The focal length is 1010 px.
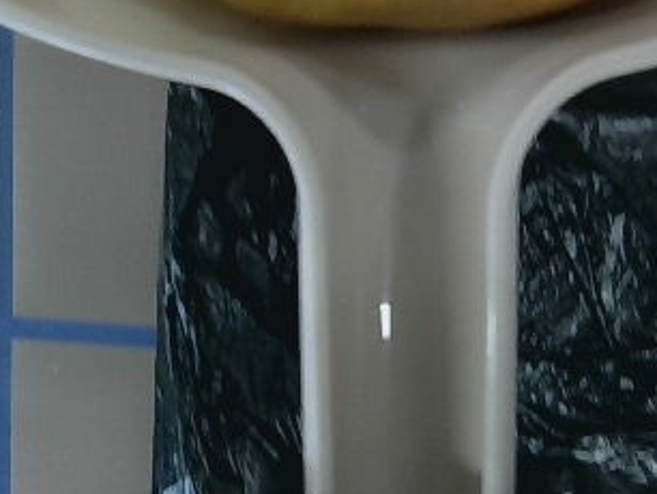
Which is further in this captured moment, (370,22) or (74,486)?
(74,486)

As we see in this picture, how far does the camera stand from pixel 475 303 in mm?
143

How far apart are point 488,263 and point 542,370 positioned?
233mm

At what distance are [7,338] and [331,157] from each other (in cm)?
33.4

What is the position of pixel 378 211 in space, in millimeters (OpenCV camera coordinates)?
(8, -5, 153)

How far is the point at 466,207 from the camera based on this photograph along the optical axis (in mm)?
145

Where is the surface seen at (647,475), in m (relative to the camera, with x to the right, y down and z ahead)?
(0.115, 0.083, 0.361)

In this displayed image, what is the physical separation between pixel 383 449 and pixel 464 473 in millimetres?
13

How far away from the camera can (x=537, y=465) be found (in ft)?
1.204

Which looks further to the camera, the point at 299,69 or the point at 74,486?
the point at 74,486

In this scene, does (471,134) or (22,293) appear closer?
(471,134)

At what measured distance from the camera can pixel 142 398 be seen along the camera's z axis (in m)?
0.436

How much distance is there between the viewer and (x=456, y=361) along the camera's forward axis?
147 millimetres

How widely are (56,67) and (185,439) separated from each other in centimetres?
17.7

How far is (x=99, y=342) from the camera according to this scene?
17.26 inches

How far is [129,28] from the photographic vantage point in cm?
15.6

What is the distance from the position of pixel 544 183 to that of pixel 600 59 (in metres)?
0.221

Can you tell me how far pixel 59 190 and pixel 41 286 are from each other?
43 millimetres

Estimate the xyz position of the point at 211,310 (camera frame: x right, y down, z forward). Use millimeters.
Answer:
(-42, 23, 358)

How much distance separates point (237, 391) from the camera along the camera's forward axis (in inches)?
14.03

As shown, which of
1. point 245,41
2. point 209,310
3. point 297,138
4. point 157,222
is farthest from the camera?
point 157,222

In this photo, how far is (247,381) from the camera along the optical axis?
35.5 cm

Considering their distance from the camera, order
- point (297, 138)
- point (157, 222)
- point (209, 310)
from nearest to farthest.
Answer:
point (297, 138), point (209, 310), point (157, 222)
